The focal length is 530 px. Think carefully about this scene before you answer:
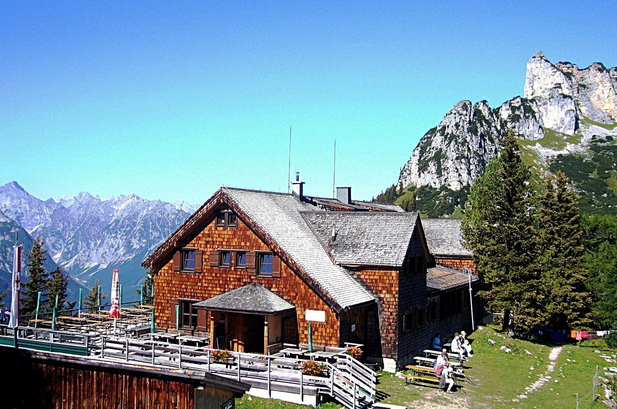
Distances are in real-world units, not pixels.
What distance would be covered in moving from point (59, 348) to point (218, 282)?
1118cm

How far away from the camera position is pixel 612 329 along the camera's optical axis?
4089cm

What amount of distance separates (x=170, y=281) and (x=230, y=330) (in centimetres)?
556

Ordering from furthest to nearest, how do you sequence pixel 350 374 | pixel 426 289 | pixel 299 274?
1. pixel 426 289
2. pixel 299 274
3. pixel 350 374

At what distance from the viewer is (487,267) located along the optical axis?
39.2 m

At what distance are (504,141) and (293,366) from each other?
27.9 metres

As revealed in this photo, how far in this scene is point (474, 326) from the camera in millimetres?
39820

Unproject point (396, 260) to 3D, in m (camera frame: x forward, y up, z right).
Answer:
(26.99, -2.82, 4.42)

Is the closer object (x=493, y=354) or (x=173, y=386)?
(x=173, y=386)

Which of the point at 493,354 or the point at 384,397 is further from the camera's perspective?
the point at 493,354

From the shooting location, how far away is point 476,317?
40433mm

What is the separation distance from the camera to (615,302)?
41292 millimetres

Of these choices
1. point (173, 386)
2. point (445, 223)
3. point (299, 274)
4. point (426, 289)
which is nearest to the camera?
point (173, 386)

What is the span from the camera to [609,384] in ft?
90.5

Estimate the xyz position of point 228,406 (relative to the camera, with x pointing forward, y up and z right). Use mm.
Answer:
(16535, -6323, -2491)

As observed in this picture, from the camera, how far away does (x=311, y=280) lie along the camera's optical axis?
25184 millimetres

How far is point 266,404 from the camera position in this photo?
20.1m

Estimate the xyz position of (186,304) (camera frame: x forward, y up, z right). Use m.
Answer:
(29.20, -5.52, -6.72)

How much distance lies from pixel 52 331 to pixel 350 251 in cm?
1561

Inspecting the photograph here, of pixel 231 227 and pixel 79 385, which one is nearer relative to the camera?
pixel 79 385

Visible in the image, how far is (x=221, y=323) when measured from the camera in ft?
86.3

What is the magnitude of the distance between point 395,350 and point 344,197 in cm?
2540

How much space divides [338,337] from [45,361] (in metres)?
12.3
